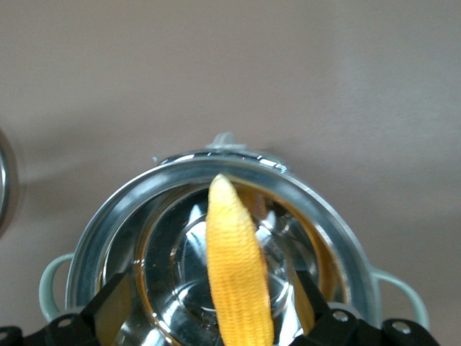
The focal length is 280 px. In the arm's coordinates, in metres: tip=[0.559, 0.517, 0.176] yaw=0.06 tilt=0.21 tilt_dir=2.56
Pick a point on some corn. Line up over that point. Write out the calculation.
Corn: pixel (238, 267)
Going straight down, the gripper lands at: (227, 254)
Error right in the picture ≈ 0.007 m
Error up in the picture ≈ -0.009 m
Picture right, in the arm's axes = (cos(yaw), sin(yaw)) = (cos(0.06), sin(0.06)) = (0.998, 0.060)
Picture up, in the arm's axes = (-sin(yaw), cos(yaw)) = (-0.060, 0.998)
Move = error right × picture right + error up × picture up = 0.007 × (0.998, 0.060) + (-0.009) × (-0.060, 0.998) = (0.008, -0.009) m
Goal = tip + move = (0.559, 0.517) + (0.008, -0.009) = (0.567, 0.508) m
Distance to move = √(0.008² + (-0.009)²) = 0.012 m
Lined up to begin with (within 0.02 m)? 0.012 < 0.02, so yes
